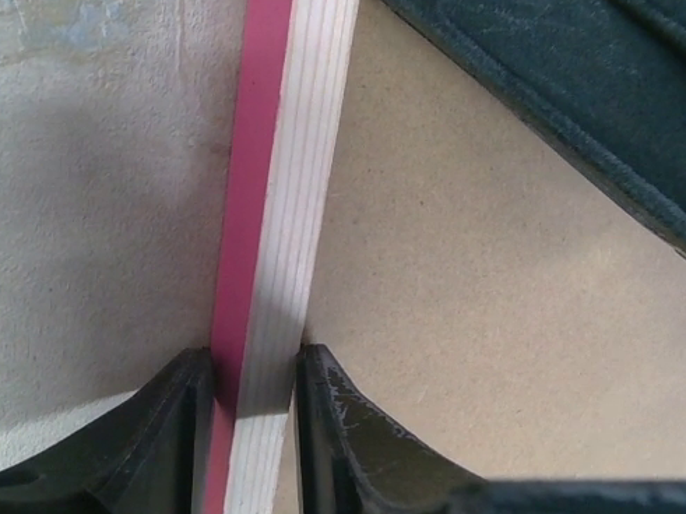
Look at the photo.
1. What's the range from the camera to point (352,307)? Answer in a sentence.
Its depth is about 0.167 m.
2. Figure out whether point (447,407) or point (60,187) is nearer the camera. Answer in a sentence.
Point (60,187) is closest.
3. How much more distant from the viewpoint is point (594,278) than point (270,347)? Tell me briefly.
0.080 m.
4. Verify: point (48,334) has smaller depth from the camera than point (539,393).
Yes
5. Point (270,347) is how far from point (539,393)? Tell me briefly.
About 0.132 m, straight-line.
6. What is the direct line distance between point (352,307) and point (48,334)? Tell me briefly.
roughly 0.079 m
